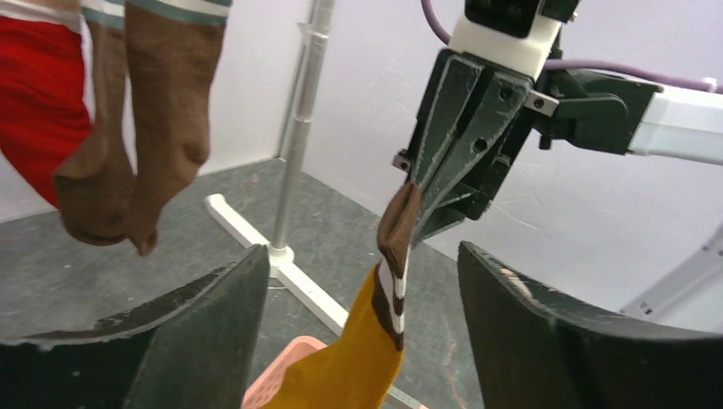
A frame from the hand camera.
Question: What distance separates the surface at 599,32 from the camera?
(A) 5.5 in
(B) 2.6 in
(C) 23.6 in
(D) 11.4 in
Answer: C

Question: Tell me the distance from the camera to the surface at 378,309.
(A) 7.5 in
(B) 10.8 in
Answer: A

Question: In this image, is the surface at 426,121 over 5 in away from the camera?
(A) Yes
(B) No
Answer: A

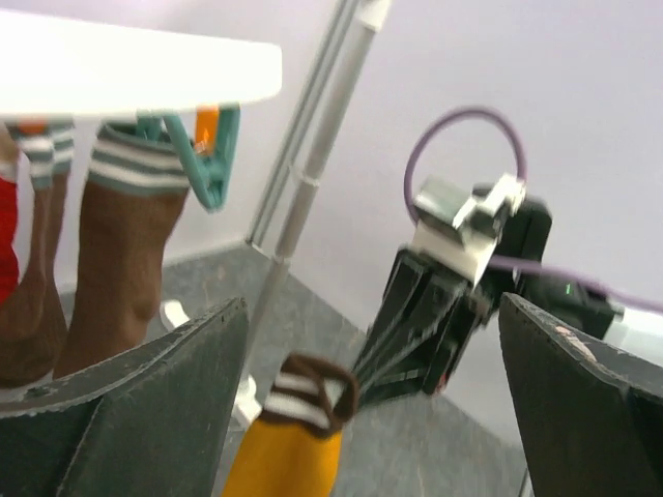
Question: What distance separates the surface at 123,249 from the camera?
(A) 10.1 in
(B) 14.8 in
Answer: B

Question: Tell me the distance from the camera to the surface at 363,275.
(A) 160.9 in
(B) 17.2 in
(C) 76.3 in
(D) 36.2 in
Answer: D

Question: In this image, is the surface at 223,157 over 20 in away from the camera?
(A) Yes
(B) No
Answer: B

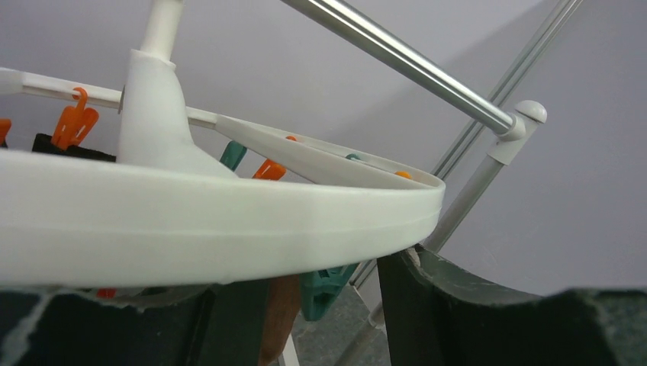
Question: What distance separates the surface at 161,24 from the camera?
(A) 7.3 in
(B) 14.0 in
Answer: A

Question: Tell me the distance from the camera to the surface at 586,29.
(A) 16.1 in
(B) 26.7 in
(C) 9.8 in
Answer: B

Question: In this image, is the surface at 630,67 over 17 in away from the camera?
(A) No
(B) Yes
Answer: B

